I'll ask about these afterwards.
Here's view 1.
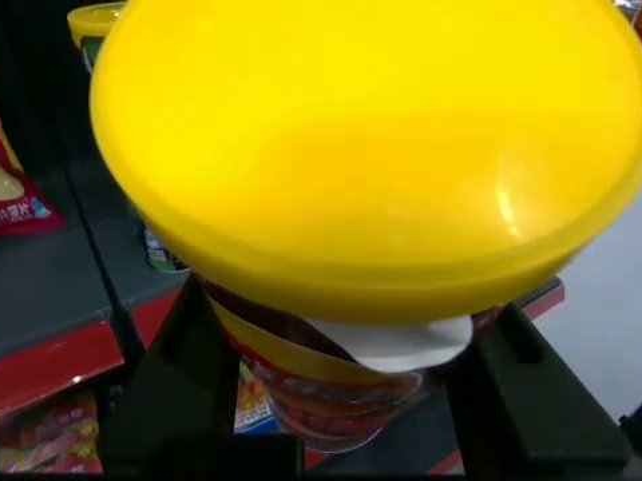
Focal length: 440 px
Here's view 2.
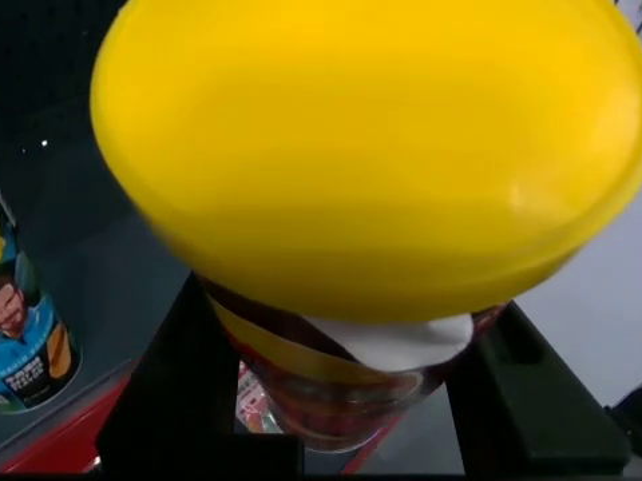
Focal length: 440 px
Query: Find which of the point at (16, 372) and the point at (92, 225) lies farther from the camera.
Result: The point at (92, 225).
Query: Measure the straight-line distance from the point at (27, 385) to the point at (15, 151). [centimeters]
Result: Approx. 28.6 centimeters.
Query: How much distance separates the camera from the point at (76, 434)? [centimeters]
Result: Approx. 24.8 centimeters.
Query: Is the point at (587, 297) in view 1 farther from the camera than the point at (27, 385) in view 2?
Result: Yes.
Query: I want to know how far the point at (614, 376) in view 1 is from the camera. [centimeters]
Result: Approx. 153.0 centimeters.
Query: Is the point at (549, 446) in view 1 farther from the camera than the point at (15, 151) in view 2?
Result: No.
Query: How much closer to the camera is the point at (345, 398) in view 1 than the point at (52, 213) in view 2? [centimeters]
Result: 30.0 centimeters.
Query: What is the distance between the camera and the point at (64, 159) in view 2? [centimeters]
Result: Approx. 43.4 centimeters.
